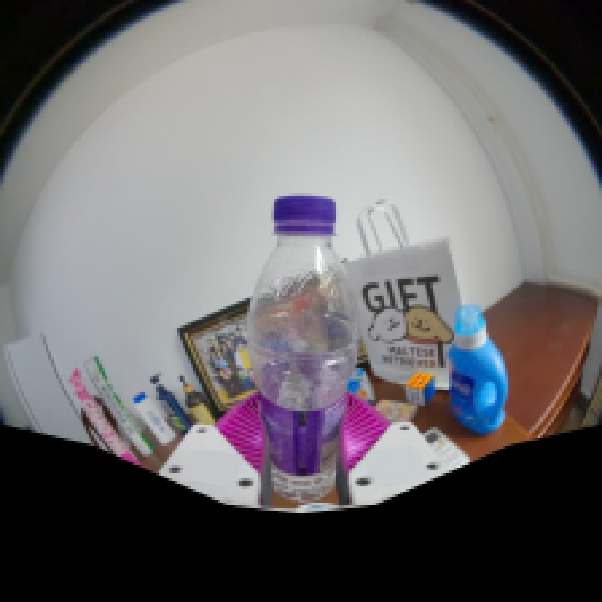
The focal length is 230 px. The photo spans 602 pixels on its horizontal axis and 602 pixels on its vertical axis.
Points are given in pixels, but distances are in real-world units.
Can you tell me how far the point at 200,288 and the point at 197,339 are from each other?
0.568 ft

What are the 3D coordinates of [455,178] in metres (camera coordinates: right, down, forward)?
(0.638, -0.505, 0.719)

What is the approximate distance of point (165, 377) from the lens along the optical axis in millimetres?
780

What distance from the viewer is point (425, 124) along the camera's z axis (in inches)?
26.76

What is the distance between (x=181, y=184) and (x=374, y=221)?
69.5 centimetres

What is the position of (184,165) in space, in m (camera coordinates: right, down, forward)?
(-0.434, -0.493, 0.674)

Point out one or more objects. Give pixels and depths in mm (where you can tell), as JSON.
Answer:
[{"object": "pale wall", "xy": [162, 189], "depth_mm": 682}, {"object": "bottle", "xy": [302, 337]}, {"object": "table", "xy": [552, 337]}]

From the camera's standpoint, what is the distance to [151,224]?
698mm

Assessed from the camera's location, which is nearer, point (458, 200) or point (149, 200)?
point (149, 200)

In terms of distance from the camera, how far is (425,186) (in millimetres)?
722

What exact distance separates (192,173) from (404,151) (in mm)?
792

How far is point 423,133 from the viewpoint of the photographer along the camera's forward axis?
0.69 m

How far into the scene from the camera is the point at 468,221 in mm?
746

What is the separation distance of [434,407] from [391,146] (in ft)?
2.83

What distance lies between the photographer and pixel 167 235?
2.326 ft

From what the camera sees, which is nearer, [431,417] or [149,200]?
[431,417]

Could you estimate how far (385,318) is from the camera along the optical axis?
0.54m

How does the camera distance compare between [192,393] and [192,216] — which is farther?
[192,216]
